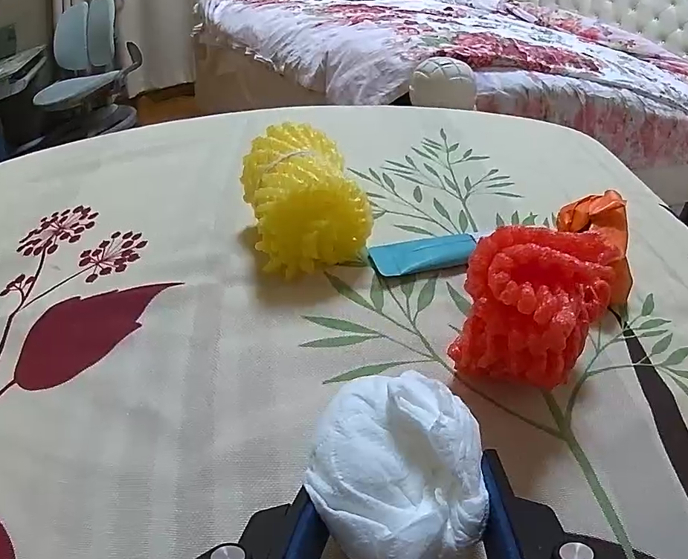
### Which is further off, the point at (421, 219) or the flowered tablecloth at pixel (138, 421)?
The point at (421, 219).

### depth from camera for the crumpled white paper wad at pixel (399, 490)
About 8.7 centimetres.

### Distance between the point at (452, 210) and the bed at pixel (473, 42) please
About 59.7 centimetres.

